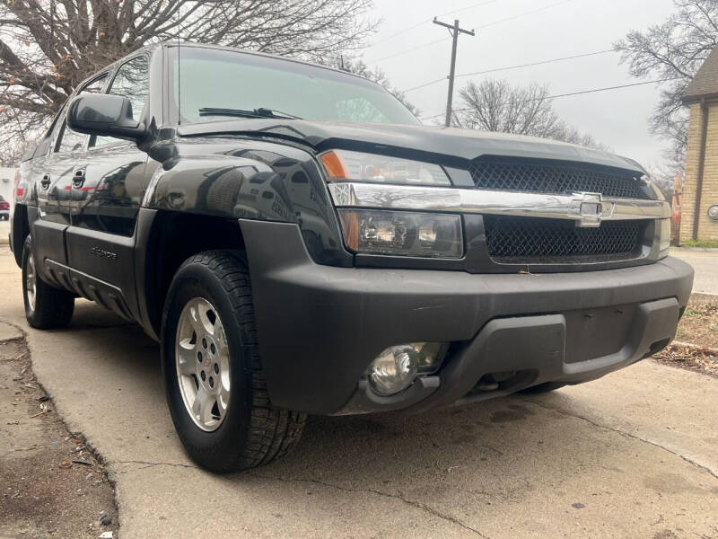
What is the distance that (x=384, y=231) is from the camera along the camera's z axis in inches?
75.7

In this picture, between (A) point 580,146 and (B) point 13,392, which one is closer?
(A) point 580,146

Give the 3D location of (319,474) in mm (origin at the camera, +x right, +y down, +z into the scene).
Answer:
(-149, 781, 2422)

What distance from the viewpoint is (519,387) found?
7.36ft

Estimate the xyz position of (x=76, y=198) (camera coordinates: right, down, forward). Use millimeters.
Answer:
(-1549, -392, 3492)

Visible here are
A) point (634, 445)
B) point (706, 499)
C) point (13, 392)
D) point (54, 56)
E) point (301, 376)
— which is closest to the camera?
point (301, 376)

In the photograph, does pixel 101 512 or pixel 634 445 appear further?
pixel 634 445

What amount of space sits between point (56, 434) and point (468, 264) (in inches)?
77.6

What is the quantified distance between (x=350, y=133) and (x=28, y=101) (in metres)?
16.1

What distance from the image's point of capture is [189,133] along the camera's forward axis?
2611 mm

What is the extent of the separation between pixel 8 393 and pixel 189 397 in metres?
1.39

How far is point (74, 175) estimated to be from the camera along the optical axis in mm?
3588

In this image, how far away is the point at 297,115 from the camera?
306 centimetres

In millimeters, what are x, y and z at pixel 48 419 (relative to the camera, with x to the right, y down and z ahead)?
(-1447, 696, 2961)

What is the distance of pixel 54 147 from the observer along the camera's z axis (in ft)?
14.5

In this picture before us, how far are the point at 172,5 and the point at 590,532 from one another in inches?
636

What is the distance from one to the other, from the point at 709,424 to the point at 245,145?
2590mm

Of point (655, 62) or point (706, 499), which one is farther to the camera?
point (655, 62)

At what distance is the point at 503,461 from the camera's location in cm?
260

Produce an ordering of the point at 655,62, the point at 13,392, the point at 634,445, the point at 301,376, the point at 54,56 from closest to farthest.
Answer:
the point at 301,376
the point at 634,445
the point at 13,392
the point at 54,56
the point at 655,62

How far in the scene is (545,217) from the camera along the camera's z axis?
2.15 m

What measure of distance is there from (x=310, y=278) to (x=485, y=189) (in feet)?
2.12

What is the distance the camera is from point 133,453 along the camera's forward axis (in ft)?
8.42
